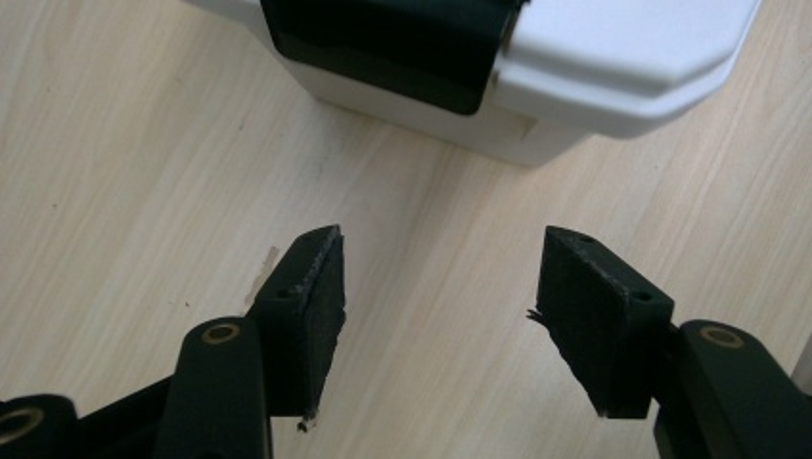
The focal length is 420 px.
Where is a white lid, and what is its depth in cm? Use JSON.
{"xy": [608, 65], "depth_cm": 10.2}
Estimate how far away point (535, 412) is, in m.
0.234
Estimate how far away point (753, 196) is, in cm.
23.1
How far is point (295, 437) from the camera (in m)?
0.245
